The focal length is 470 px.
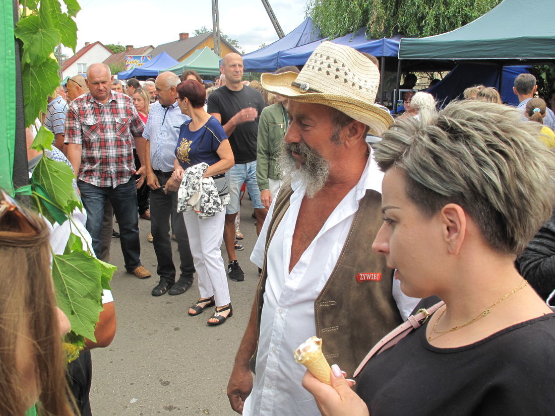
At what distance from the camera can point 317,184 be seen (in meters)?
1.84

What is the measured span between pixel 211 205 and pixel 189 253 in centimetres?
103

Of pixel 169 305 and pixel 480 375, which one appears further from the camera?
pixel 169 305

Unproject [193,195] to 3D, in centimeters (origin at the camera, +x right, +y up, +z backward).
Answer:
(-69, 10, -389)

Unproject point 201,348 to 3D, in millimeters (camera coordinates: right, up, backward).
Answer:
(-596, -1112, -3718)

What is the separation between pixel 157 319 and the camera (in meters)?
4.21

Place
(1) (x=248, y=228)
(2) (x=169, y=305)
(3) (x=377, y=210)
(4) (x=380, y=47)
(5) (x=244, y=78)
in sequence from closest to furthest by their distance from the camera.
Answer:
(3) (x=377, y=210) → (2) (x=169, y=305) → (1) (x=248, y=228) → (4) (x=380, y=47) → (5) (x=244, y=78)

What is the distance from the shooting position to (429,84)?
49.8 feet

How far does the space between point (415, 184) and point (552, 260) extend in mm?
970

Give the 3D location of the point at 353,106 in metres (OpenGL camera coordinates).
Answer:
(0.28, 0.38, -1.77)

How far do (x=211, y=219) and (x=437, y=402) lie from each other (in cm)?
313

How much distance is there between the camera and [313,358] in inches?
47.2

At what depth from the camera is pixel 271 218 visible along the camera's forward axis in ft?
6.76

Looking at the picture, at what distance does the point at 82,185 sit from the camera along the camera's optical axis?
4.63 metres

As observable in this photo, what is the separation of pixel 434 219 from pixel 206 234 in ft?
10.2

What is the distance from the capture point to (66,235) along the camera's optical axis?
1.45 metres

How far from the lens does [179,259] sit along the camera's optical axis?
19.2 ft

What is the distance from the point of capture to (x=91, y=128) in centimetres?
455

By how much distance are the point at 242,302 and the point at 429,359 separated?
3516mm

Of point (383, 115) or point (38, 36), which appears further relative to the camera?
point (383, 115)

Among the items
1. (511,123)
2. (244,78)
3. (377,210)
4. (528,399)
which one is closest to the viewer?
(528,399)

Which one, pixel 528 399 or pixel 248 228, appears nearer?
pixel 528 399

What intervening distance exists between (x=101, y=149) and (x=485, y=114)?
411cm
